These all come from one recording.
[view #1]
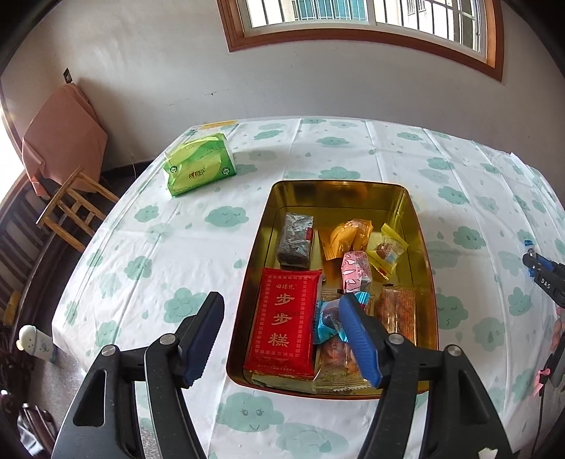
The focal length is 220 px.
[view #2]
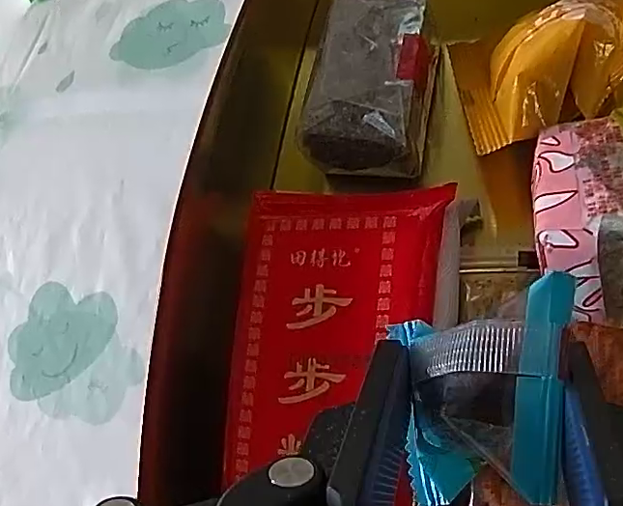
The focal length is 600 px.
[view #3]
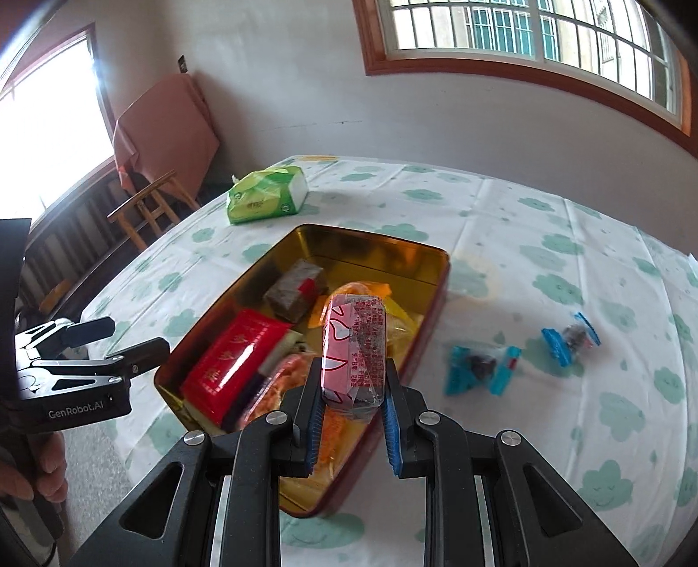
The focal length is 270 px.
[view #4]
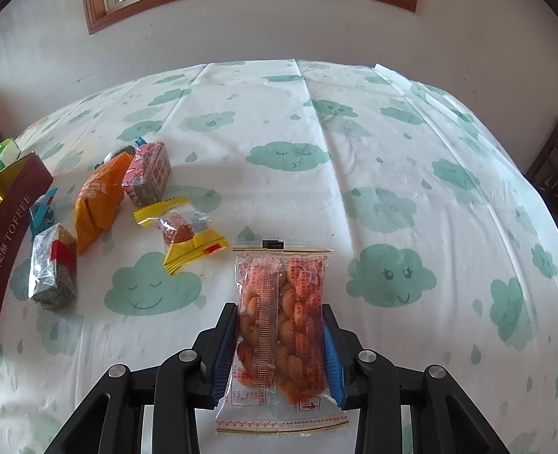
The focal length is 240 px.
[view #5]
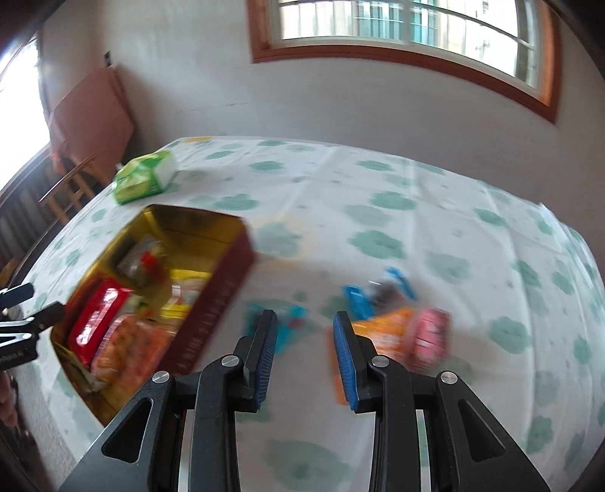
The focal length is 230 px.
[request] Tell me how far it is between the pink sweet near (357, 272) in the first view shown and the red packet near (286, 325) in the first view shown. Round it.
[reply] 3 in
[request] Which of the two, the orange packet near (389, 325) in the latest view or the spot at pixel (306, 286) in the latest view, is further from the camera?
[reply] the spot at pixel (306, 286) in the latest view
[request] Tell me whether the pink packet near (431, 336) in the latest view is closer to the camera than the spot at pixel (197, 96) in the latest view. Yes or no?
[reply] yes
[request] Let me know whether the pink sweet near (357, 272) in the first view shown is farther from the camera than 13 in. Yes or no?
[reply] no
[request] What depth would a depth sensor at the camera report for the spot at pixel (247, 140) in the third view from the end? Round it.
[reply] 70 in
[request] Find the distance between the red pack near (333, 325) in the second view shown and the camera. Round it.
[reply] 6 in
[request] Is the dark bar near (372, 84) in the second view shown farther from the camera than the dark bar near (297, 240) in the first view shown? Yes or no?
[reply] no
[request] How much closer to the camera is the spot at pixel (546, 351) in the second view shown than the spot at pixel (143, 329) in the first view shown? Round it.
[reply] 5 in
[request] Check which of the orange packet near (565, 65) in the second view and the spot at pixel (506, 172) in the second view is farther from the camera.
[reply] the spot at pixel (506, 172) in the second view
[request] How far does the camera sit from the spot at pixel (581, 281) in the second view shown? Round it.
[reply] 5 in
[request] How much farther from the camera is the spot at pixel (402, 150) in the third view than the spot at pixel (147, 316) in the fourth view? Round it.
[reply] 42 in
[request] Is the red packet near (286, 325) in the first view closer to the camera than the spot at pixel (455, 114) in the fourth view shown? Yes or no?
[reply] yes
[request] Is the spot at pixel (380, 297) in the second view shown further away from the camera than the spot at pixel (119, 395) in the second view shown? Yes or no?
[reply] no
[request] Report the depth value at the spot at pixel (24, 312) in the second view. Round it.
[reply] 10 in
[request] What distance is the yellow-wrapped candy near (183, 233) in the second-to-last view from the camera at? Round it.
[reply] 5 in
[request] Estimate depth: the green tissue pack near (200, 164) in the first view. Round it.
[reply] 14 in
